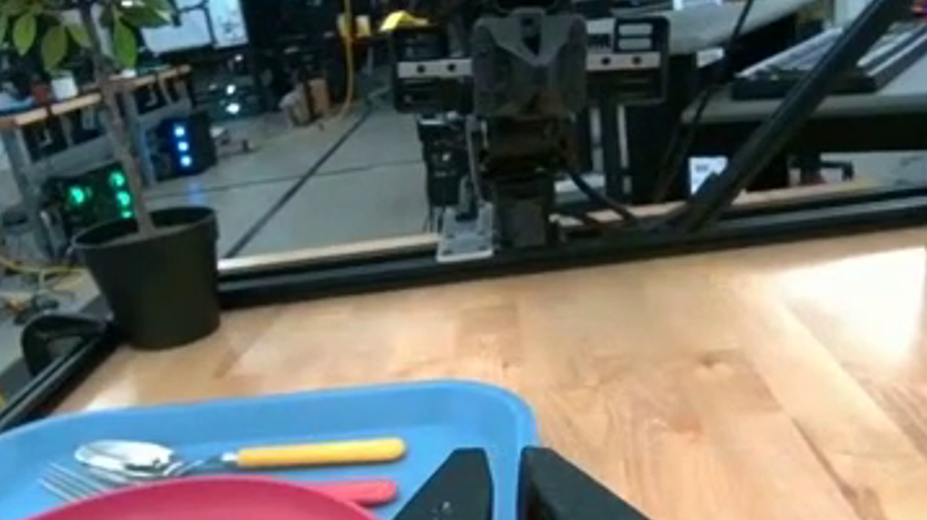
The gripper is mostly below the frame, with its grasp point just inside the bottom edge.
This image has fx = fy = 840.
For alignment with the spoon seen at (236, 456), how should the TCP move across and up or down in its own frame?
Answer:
It's 124 mm left and 174 mm down in the gripper's frame.
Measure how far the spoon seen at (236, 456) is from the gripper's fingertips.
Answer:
I'd put it at 416 mm.
